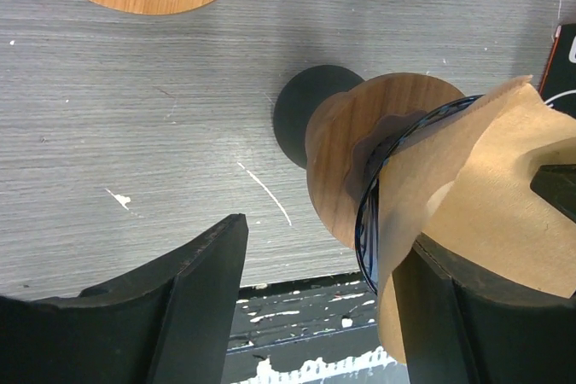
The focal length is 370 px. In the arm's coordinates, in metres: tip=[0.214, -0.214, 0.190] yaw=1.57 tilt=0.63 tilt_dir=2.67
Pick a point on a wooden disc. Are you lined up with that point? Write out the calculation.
Wooden disc: pixel (171, 2)
Spot straight below the gripper: (251, 139)
Offset right in the picture ≈ -0.046 m
Offset up in the picture ≈ 0.084 m
Picture right, in the arm's axes = (cos(yaw), sin(yaw)) = (cos(1.57), sin(1.57)) = (0.001, 1.000)
Picture up, in the arm's axes = (-sin(yaw), cos(yaw)) = (-1.000, 0.001)
Move = offset right × picture right + offset up × picture up = -0.046 × (0.001, 1.000) + 0.084 × (-1.000, 0.001) = (-0.084, -0.046) m
Goal = tip + move = (0.214, -0.214) + (-0.084, -0.046) = (0.130, -0.260) m
Distance to move = √((-0.084)² + (-0.046)²) = 0.096 m
Lined up (within 0.02 m)? 0.096 ≥ 0.02, so no
